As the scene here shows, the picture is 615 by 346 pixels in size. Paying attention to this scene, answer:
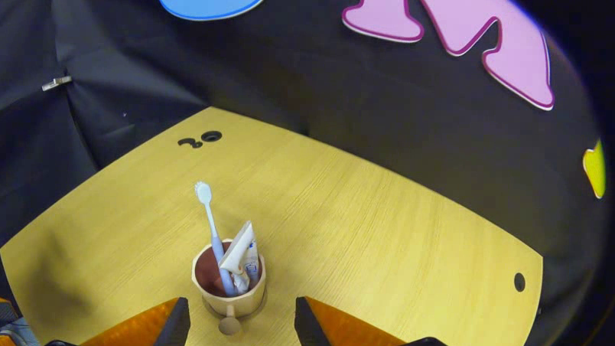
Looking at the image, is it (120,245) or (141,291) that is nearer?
(141,291)

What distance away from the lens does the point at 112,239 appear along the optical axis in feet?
0.972

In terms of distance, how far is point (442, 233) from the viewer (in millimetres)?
412

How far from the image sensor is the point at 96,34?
17.49 inches

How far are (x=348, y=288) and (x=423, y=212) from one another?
245 millimetres

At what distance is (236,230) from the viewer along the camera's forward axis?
1.175 feet

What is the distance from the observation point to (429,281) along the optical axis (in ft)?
1.069

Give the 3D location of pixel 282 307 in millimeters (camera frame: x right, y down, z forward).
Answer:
(-21, 189, 267)

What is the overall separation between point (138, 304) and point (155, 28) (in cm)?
70.9

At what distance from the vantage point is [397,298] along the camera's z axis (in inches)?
11.72

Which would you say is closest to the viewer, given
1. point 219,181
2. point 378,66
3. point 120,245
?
point 120,245

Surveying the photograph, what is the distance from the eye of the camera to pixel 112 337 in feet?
0.192

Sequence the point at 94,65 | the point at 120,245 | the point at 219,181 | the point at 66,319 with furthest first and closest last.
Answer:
the point at 94,65
the point at 219,181
the point at 120,245
the point at 66,319

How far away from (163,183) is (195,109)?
1.183 ft

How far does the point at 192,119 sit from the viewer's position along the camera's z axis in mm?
656

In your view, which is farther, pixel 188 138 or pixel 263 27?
pixel 188 138

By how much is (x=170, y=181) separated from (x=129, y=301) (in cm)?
28.2

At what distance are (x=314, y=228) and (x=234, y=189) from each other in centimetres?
16.8

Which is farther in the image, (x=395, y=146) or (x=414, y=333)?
(x=395, y=146)

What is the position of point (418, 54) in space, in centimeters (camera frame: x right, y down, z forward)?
(19.5, -21.4, 32.6)

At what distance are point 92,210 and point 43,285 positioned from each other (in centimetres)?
20.5

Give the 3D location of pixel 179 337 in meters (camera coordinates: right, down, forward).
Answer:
(-0.060, 0.098, 0.088)

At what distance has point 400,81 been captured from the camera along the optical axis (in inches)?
14.99
